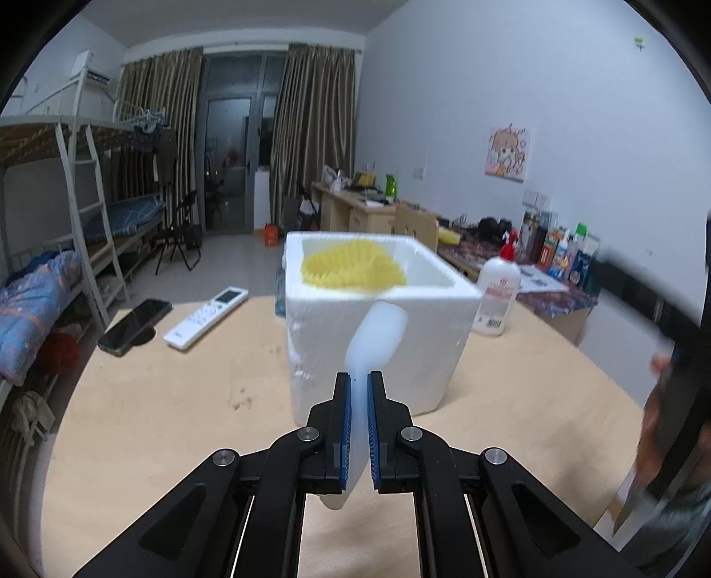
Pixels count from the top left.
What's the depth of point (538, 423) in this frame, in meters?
Estimated at 0.290 meters.
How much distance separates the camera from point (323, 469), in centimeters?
Somewhere near 6.3 centimeters.
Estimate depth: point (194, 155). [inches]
The depth is 102.9 inches.
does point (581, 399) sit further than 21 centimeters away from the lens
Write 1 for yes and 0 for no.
1
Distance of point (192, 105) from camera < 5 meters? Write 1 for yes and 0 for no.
1
